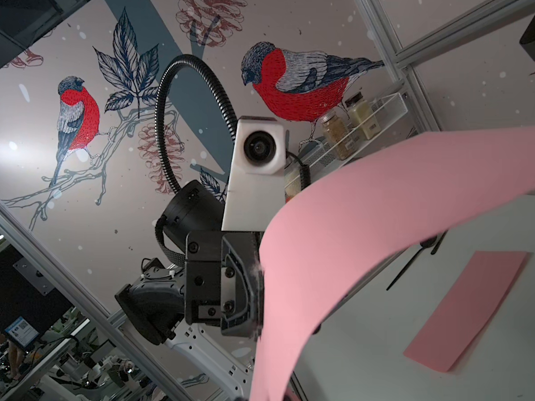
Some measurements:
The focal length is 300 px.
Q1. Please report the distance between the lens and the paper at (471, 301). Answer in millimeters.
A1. 607 millimeters

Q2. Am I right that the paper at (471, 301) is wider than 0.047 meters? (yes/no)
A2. yes

